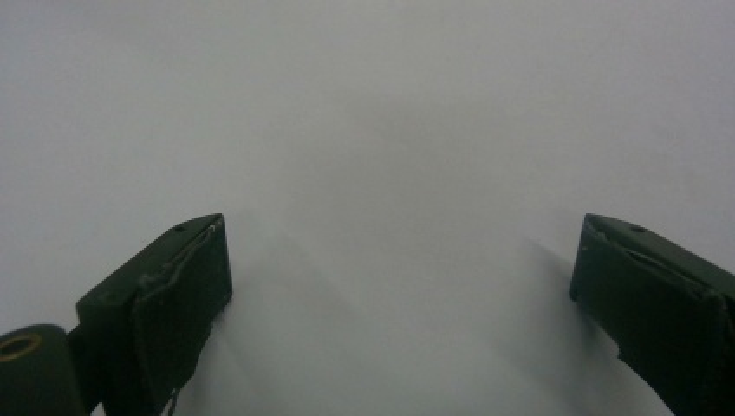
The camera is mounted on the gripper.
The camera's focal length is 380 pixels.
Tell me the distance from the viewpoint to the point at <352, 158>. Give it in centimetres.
12.8 centimetres from the camera.
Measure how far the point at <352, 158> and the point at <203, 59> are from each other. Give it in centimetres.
approx 7.6 centimetres
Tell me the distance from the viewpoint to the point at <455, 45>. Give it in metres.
Maybe 0.149 metres.
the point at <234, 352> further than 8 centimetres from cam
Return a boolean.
True
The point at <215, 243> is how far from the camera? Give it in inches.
Close to 3.2 inches.
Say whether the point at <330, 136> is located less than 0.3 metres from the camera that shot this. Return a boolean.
True
